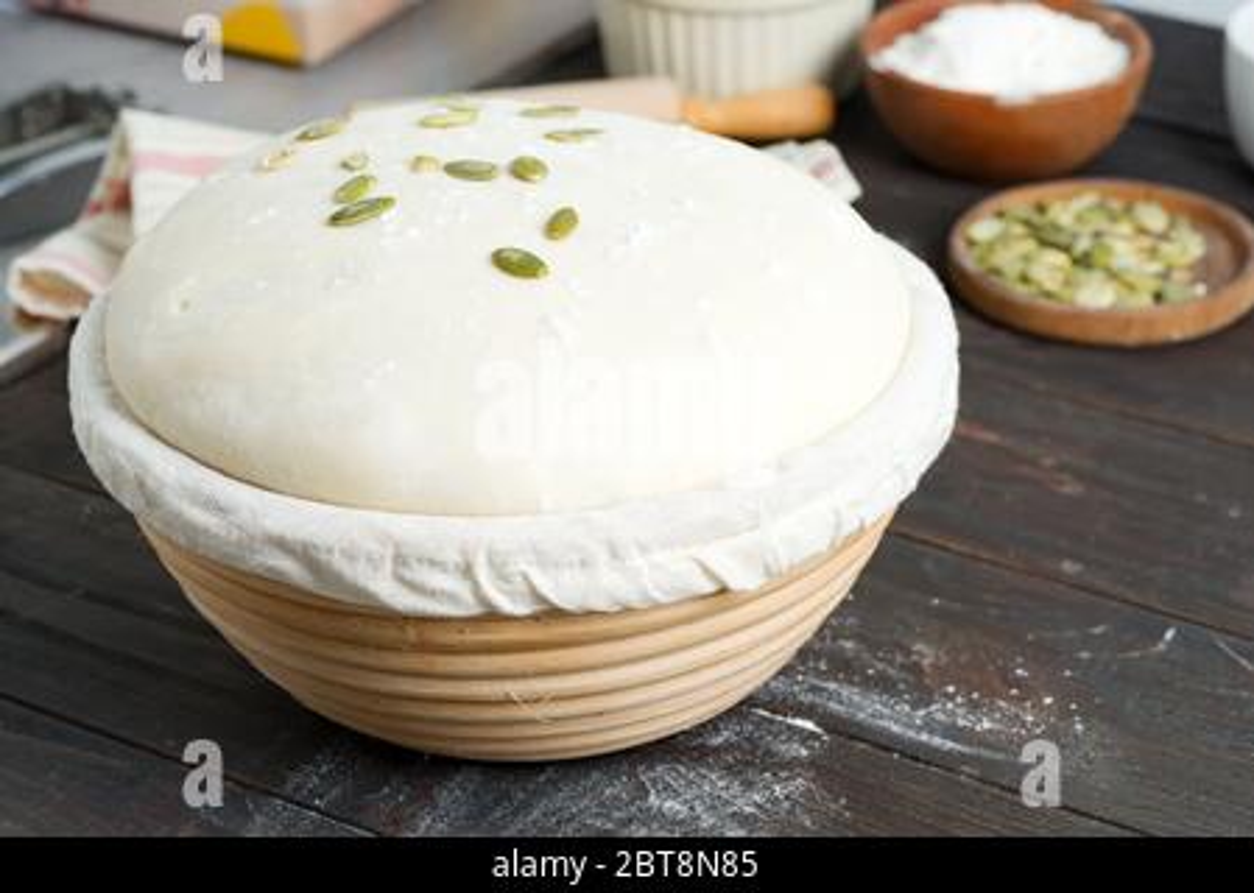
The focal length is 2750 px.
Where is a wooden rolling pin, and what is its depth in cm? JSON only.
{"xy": [699, 113], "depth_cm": 113.9}
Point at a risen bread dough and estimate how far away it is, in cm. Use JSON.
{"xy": [498, 355], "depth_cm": 67.2}
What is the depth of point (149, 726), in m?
0.78
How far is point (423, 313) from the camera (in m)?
0.68
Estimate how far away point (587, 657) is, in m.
0.69
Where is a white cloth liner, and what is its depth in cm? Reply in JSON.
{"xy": [540, 548], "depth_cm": 65.8}
